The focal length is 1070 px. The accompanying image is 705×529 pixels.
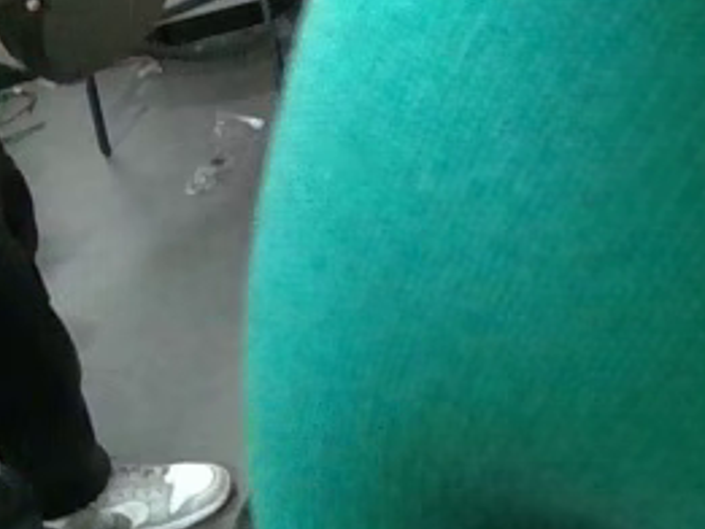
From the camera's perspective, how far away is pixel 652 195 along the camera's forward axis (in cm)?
4.9

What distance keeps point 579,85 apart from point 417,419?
0.73 inches

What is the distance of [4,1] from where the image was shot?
0.293 meters

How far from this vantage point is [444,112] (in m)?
0.050

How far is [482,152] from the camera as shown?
5.0cm

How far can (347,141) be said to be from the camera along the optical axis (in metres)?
0.052

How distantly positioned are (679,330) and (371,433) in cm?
1.6

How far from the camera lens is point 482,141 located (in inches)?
1.95

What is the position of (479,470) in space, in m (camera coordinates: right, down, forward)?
(0.007, 0.010, 0.055)

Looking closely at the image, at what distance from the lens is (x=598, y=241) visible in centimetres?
5.0

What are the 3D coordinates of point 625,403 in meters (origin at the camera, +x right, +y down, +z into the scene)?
(0.014, 0.007, 0.053)

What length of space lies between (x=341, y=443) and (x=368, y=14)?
0.071ft

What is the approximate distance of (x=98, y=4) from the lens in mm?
303

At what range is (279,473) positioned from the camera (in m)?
0.058

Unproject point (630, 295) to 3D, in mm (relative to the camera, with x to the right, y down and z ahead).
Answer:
(13, 1, 51)
